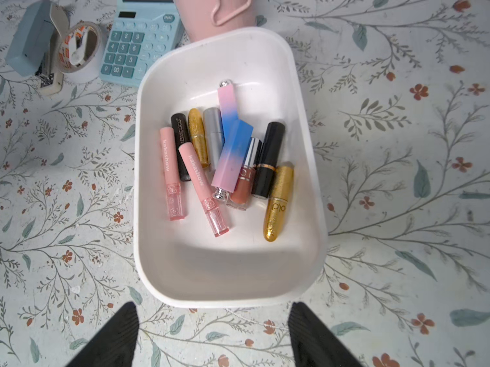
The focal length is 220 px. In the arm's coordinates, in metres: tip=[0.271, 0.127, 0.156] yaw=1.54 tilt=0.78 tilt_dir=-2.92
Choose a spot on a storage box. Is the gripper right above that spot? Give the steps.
Storage box: at (197, 269)
Spot straight below the gripper: (247, 287)
Offset right in the picture ≈ -0.060 m
Offset up in the picture ≈ 0.011 m
Picture right, in the arm's axes = (cos(yaw), sin(yaw)) = (cos(1.54), sin(1.54)) = (0.031, 1.000)
Picture up, in the arm's axes = (-sin(yaw), cos(yaw)) = (-1.000, 0.031)
Move = offset right · picture right + offset up · picture up = -0.060 · (0.031, 1.000) + 0.011 · (-1.000, 0.031) = (-0.013, -0.060) m
Goal = tip + move = (0.271, 0.127) + (-0.013, -0.060) = (0.258, 0.067) m
Distance to move = √((-0.013)² + (-0.060)²) = 0.061 m
Lined up (within 0.02 m)? 0.061 ≥ 0.02, so no
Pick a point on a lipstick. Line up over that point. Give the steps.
Lipstick: at (192, 163)
Spot straight below the gripper: (247, 287)
Offset right in the picture ≈ -0.059 m
Offset up in the picture ≈ 0.118 m
Picture right, in the arm's axes = (cos(yaw), sin(yaw)) = (cos(1.54), sin(1.54)) = (0.031, 1.000)
Picture up, in the arm's axes = (-sin(yaw), cos(yaw)) = (-1.000, 0.031)
Move = offset right · picture right + offset up · picture up = -0.059 · (0.031, 1.000) + 0.118 · (-1.000, 0.031) = (-0.120, -0.055) m
Goal = tip + move = (0.271, 0.127) + (-0.120, -0.055) = (0.151, 0.072) m
Distance to move = √((-0.120)² + (-0.055)²) = 0.132 m
Lined up to begin with (within 0.02 m)? 0.132 ≥ 0.02, so no
